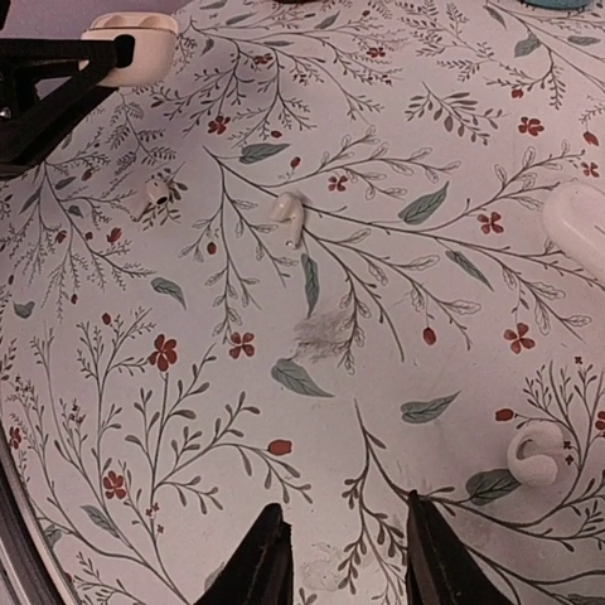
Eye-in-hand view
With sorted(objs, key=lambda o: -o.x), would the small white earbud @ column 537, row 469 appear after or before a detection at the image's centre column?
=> Before
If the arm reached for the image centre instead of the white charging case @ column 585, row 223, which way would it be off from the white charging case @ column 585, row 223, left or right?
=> Left
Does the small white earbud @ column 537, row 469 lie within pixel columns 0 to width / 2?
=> No
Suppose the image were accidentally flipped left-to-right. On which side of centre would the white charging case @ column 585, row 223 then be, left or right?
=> Left
